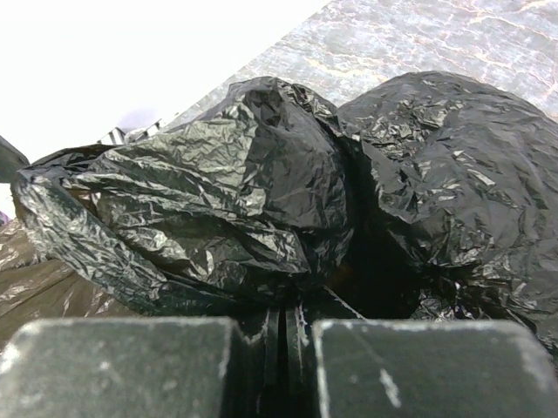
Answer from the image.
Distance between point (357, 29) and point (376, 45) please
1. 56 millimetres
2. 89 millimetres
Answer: 1
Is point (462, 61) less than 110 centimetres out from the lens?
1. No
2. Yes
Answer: 2
